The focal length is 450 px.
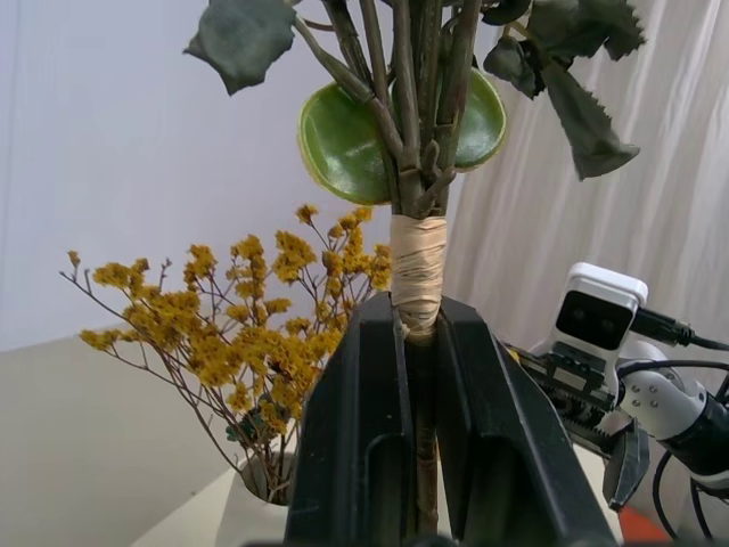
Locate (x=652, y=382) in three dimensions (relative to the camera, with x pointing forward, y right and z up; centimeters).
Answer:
(33.9, 22.2, -8.2)

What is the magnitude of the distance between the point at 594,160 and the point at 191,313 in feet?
0.627

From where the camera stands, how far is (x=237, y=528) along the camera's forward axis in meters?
0.237

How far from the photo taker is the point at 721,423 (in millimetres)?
336

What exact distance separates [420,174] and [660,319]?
271mm

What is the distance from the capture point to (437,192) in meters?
0.083

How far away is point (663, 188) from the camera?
123.6 centimetres

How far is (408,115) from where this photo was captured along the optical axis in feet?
0.272

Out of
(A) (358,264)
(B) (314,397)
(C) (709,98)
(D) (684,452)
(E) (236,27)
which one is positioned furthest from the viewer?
(C) (709,98)

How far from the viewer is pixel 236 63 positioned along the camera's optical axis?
9.3 centimetres

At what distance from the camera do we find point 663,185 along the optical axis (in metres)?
1.236

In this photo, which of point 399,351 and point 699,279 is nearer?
point 399,351

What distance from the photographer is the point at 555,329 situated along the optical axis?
0.296 metres

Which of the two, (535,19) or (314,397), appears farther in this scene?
(535,19)

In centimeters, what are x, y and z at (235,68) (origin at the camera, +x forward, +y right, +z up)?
(9.3, -2.7, 4.3)

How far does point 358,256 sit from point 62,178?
1.849 ft

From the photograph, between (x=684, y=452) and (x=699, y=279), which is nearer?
(x=684, y=452)

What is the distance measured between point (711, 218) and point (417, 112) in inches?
56.65

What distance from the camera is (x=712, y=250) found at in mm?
1177

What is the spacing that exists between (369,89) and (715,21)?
1553 mm

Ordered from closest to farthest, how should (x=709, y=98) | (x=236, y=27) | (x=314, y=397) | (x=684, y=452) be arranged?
(x=314, y=397) < (x=236, y=27) < (x=684, y=452) < (x=709, y=98)

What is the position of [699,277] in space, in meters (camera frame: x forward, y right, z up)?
(1.190, 0.910, -0.006)

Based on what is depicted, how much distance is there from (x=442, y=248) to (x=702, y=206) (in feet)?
4.723
